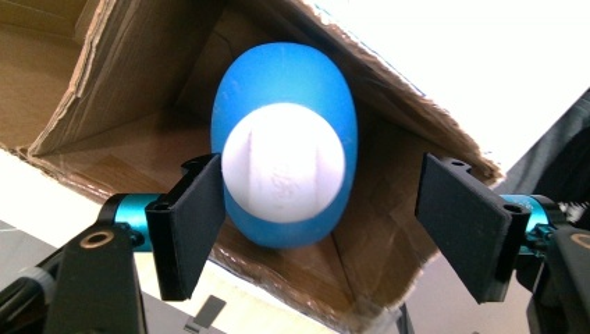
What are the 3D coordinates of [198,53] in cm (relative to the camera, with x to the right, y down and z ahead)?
(-7.7, -9.1, 24.0)

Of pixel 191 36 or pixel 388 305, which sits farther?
pixel 191 36

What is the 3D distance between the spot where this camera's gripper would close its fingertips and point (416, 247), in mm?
57

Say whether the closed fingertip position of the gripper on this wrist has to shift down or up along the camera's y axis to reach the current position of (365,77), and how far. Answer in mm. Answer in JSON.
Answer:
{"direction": "up", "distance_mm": 44}

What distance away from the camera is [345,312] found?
0.139 meters

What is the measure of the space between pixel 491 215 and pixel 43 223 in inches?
14.87

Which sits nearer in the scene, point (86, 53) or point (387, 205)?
point (86, 53)

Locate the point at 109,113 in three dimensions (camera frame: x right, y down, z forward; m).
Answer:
(-0.086, -0.025, 0.138)

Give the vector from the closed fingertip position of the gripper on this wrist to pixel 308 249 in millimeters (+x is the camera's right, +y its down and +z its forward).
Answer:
(-2, 40, 58)

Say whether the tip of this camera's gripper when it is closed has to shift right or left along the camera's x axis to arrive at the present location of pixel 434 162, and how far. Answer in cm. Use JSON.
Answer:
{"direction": "right", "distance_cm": 3.4}

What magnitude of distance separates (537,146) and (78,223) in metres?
0.566

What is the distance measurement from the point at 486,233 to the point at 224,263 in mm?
92

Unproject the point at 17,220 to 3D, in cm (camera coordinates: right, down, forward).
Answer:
(-27.5, 5.3, 29.7)

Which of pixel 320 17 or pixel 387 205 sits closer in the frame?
pixel 320 17

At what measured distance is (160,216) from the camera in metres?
0.067

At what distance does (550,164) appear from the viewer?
0.404 meters

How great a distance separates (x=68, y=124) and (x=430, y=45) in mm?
263

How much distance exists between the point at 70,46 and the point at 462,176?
0.895ft

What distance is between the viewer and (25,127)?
11.8 centimetres

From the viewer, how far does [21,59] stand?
160 mm

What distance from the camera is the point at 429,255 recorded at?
0.392 ft

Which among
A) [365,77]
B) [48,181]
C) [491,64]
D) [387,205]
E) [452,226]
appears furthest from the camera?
[48,181]

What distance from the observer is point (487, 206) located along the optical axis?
71mm

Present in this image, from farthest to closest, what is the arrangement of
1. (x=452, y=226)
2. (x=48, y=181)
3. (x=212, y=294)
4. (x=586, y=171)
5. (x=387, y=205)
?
(x=586, y=171), (x=212, y=294), (x=48, y=181), (x=387, y=205), (x=452, y=226)

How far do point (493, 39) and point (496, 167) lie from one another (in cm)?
20.7

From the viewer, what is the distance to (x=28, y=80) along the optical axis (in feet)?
0.488

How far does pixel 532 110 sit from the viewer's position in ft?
0.910
